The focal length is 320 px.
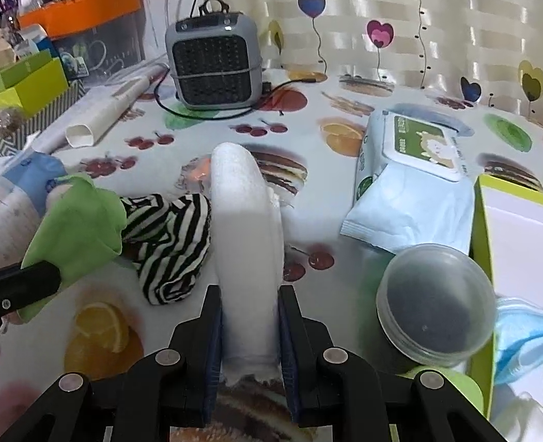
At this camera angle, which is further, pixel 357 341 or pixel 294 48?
pixel 294 48

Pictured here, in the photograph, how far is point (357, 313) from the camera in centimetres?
20.4

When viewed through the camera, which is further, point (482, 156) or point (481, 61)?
point (481, 61)

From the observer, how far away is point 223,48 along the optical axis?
340 millimetres

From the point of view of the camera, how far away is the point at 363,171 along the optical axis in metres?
0.262

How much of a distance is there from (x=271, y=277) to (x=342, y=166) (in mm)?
229

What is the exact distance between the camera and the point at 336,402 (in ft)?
0.225

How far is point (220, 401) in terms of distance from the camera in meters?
0.165

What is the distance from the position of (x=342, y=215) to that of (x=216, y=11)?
313 mm

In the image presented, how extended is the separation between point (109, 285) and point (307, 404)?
20.6 cm

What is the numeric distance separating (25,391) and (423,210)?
1.029ft

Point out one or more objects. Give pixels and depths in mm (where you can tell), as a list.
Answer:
- black-and-white striped cloth (171, 247): 217 mm
- green-rimmed box (528, 205)
- grey heater (215, 65): 360 mm
- light blue packet (414, 216): 202 mm
- green cloth (78, 226): 144 mm
- clear round tub (437, 304)

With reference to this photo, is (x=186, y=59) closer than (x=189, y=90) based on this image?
Yes

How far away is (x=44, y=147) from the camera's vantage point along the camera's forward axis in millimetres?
408

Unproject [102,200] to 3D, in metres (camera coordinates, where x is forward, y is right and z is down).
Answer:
(0.151, -0.089, -0.011)

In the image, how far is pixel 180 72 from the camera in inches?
14.47

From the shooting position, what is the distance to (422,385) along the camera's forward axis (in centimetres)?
6.6

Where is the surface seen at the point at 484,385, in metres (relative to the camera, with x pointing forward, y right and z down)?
(0.135, 0.125, 0.094)
